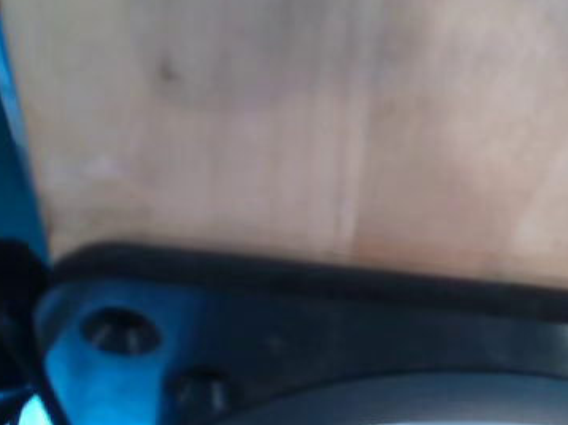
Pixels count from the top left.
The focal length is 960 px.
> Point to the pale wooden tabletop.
(406,30)
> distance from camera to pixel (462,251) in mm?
133 mm
